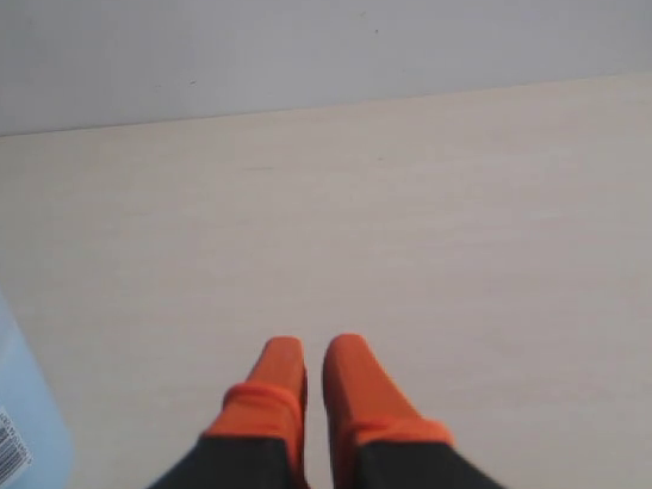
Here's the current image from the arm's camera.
Prompt: what is distance of the spot at <531, 50> to the camera
Response: The camera is 25.8 inches from the spot at <531, 50>.

Prompt: what is distance of the spot at <360, 476> to the camera
Response: The camera is 2.9 inches from the spot at <360, 476>.

Prompt: what is distance of the spot at <11, 61> to the camera
Response: The camera is 24.6 inches from the spot at <11, 61>.

Prompt: what is distance of the spot at <534, 63> to the camera
Response: The camera is 26.2 inches from the spot at <534, 63>.

Prompt: what is distance of the spot at <455, 381> to the camera
Response: The camera is 13.6 inches from the spot at <455, 381>.

Prompt: what is distance of the spot at <498, 160> to the camera
Response: The camera is 21.5 inches from the spot at <498, 160>.

